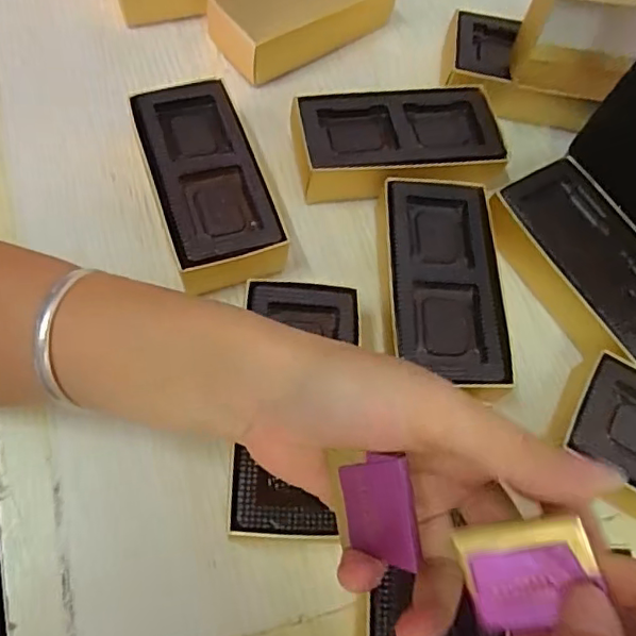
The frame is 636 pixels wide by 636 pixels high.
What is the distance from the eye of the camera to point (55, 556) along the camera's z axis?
0.266 meters

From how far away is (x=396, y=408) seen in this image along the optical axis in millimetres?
189

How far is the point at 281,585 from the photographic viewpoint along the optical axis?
27.2cm

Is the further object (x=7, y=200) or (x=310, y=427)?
(x=7, y=200)

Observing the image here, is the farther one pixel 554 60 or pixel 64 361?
pixel 554 60

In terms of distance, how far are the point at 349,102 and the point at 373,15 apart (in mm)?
93

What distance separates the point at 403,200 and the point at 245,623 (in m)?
0.214

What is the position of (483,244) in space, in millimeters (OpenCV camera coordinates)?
(86, -40, 327)

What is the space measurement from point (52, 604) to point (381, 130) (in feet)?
0.950

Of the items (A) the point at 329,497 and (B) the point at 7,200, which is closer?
(A) the point at 329,497

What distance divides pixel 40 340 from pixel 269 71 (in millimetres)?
228

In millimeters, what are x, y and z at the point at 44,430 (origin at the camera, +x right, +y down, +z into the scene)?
(-127, 51, 282)

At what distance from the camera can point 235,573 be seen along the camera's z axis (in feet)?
0.890

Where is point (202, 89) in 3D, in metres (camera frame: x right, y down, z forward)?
(-0.066, -0.129, 0.339)

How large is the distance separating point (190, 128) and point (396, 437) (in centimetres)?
22.0

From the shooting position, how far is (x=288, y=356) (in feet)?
0.673

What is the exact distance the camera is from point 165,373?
223mm

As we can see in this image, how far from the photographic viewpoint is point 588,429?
0.951 feet

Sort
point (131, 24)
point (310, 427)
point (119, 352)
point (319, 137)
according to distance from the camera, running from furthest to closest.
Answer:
point (131, 24) → point (319, 137) → point (119, 352) → point (310, 427)

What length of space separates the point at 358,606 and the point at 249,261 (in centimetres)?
16.3

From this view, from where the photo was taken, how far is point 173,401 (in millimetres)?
227

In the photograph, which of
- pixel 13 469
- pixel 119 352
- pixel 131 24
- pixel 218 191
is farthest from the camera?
pixel 131 24

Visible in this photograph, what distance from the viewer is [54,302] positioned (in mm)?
239
